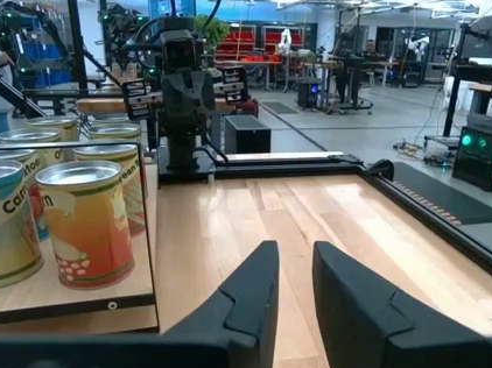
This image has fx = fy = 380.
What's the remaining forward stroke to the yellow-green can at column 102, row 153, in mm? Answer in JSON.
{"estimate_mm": 277}
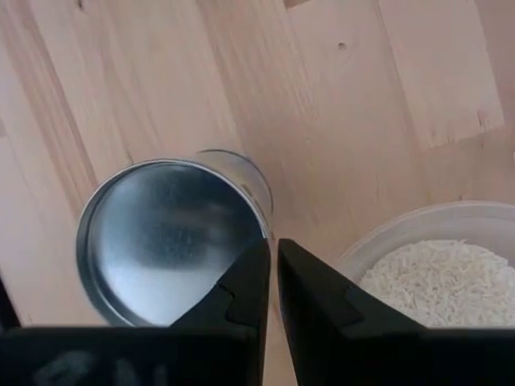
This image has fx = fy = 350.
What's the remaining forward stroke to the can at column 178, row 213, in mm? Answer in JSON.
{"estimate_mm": 16}
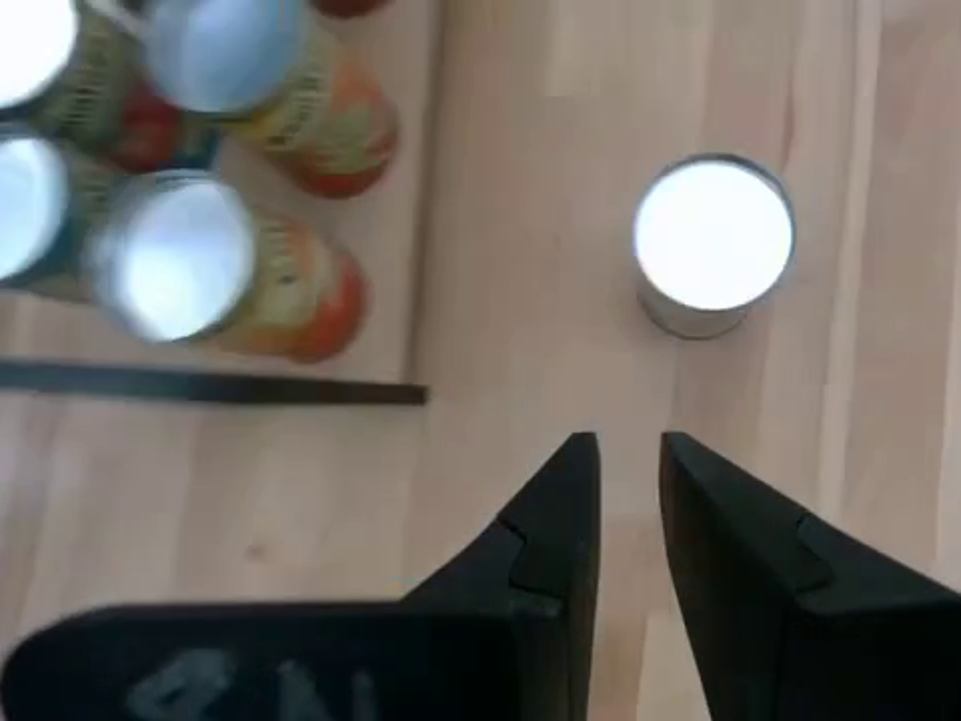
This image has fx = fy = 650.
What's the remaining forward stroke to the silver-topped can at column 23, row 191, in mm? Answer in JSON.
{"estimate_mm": 166}
